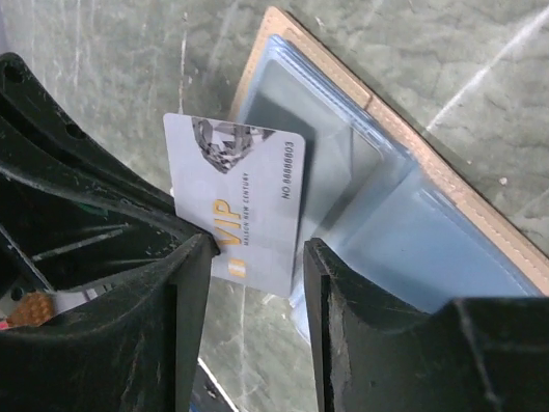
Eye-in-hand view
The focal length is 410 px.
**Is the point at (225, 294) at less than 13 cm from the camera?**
no

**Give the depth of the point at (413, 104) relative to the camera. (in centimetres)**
That's 12.5 cm.

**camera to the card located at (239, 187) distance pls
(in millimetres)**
Around 161 mm.

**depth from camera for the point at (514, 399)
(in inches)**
The camera is 1.2 in from the point at (514, 399).

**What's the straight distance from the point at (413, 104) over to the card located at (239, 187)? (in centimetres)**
The distance is about 7.2 cm.

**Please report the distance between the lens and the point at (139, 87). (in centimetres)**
It's 27.1 cm away.

